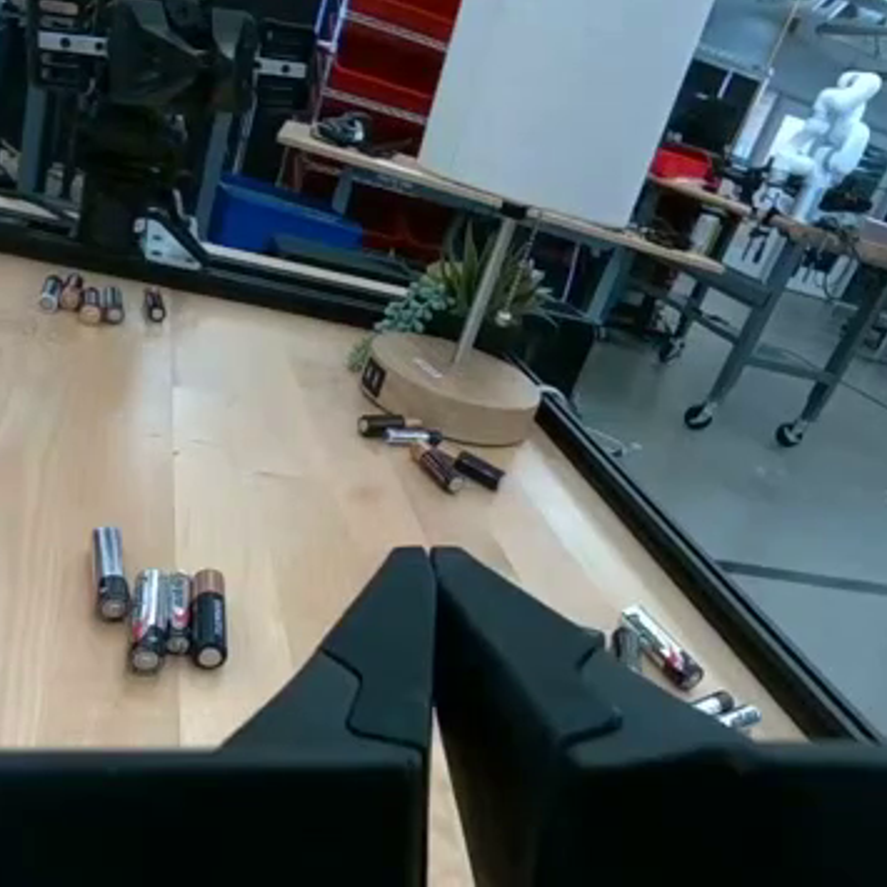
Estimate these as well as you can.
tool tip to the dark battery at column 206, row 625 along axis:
18 cm
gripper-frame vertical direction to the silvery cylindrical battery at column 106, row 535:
down
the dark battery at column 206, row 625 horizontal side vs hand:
left
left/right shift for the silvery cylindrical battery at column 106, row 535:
left: 12 cm
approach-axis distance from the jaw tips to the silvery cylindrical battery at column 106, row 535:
22 cm
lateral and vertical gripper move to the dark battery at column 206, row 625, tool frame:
left: 7 cm / down: 12 cm
